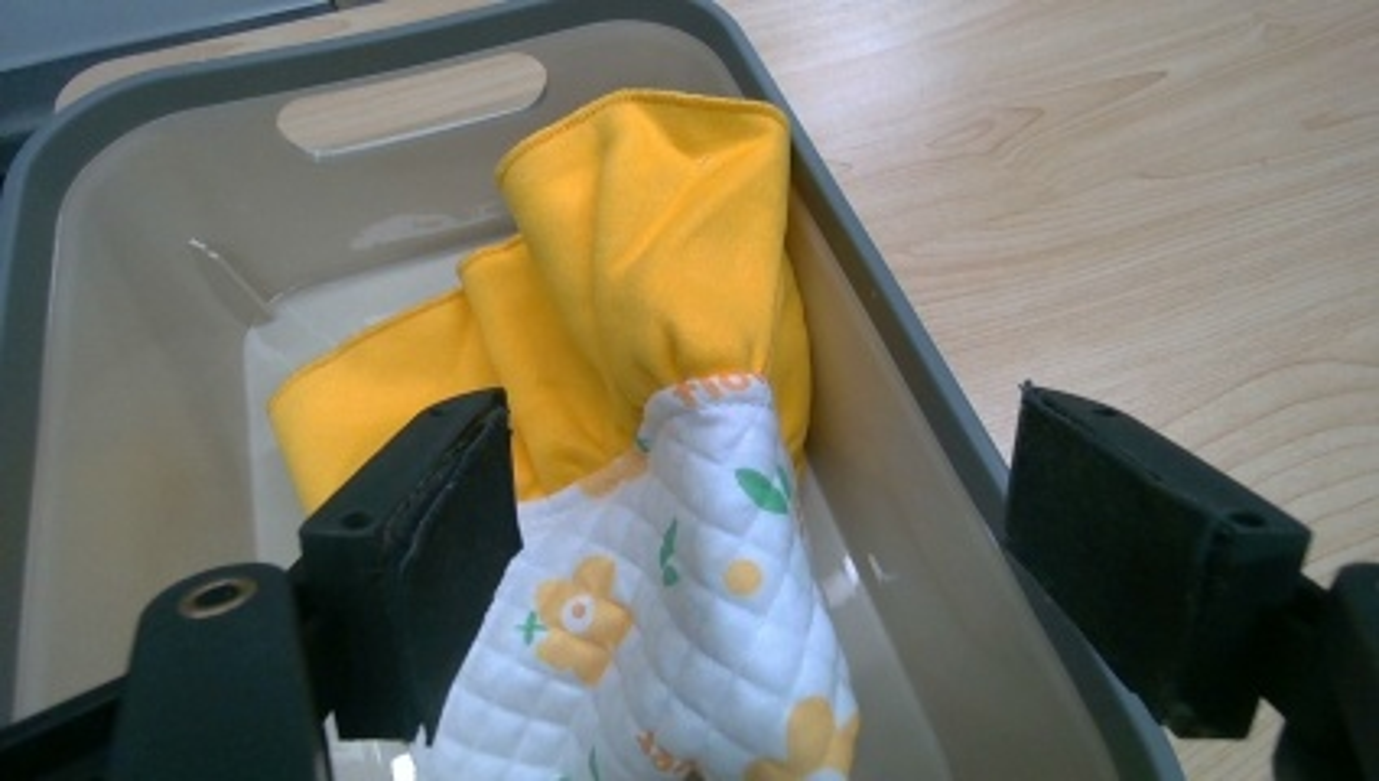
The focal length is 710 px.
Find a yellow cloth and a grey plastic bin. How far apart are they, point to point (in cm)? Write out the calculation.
Yellow cloth: at (635, 301), depth ~ 15.4 cm
Grey plastic bin: at (209, 248), depth ~ 23.0 cm
Difference in the image plane ~ 14.9 cm
Depth difference = 23.0 - 15.4 = 7.6 cm
Total distance = sqrt(difference in the image plane**2 + depth difference**2) = sqrt(14.9**2 + 7.6**2) = 16.7 cm
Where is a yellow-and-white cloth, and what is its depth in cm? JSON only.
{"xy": [652, 668], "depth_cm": 14.8}
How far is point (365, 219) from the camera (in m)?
0.253
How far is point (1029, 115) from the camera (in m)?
0.320
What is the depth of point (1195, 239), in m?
0.285
